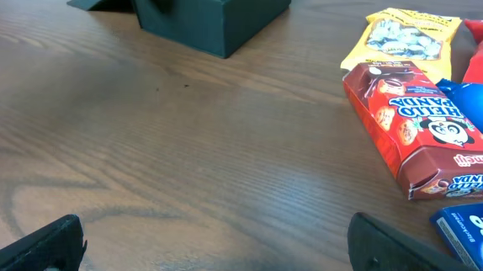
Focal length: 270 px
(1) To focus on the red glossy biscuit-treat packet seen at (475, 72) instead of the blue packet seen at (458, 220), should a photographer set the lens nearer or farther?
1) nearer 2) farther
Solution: 2)
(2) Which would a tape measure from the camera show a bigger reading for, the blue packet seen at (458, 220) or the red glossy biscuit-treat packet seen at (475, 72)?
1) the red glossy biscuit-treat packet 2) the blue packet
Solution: 1)
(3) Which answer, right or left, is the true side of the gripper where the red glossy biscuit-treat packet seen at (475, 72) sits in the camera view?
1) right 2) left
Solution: 1)
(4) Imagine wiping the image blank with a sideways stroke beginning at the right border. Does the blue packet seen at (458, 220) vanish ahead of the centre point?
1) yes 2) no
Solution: 1)
